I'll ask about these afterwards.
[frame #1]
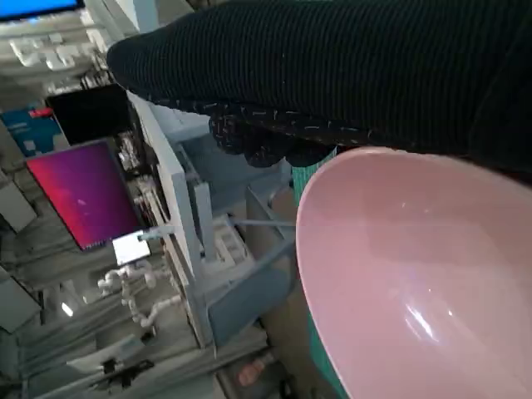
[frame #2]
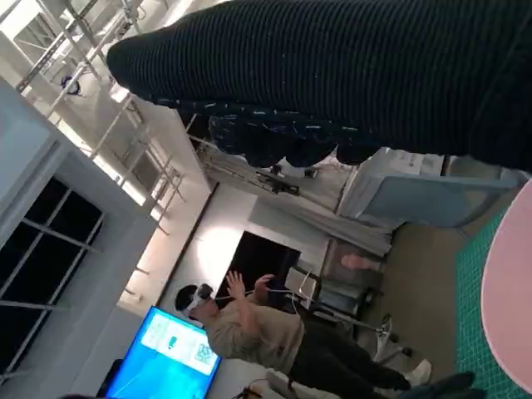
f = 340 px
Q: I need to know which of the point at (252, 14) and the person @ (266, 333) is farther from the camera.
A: Farther: the person @ (266, 333)
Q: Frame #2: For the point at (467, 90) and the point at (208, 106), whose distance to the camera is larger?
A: The point at (208, 106), by depth.
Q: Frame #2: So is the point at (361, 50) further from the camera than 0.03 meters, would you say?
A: yes
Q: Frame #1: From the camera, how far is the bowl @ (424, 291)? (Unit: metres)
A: The bowl @ (424, 291) sits about 0.178 meters away.
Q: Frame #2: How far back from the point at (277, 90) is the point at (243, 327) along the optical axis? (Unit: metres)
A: 1.495 meters farther.
